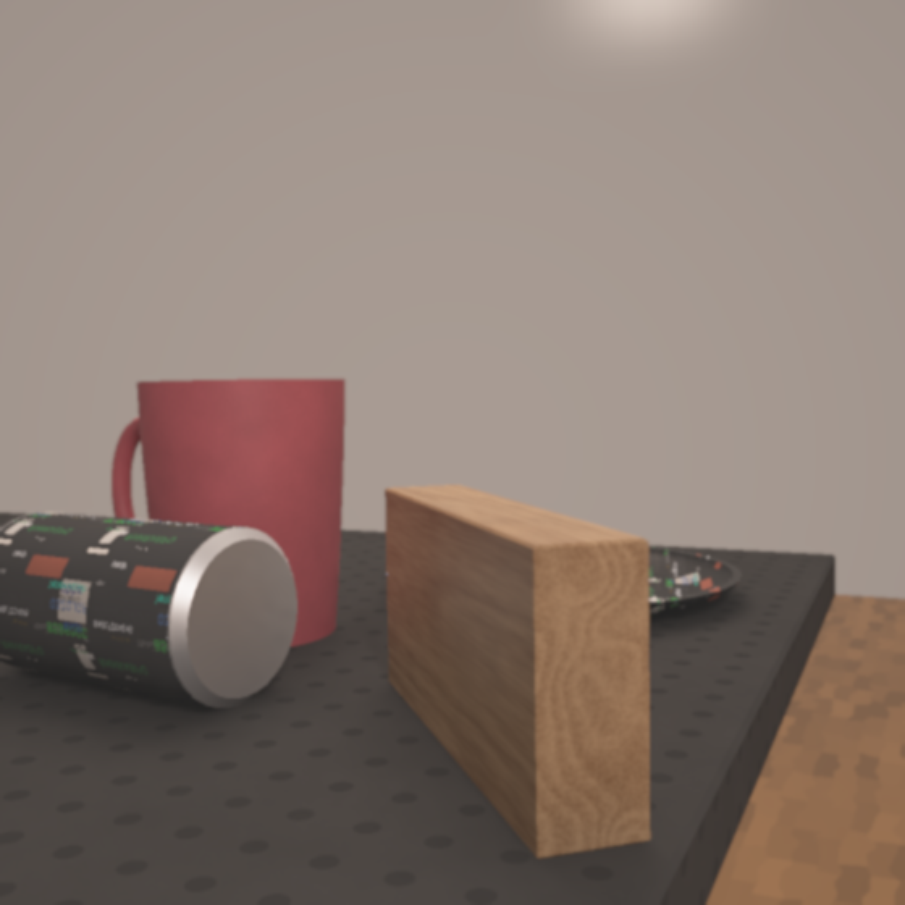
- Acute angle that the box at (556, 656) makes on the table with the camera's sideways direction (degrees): 73
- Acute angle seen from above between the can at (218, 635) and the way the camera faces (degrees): 59
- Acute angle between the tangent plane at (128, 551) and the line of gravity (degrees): 50
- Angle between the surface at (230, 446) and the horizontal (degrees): 87
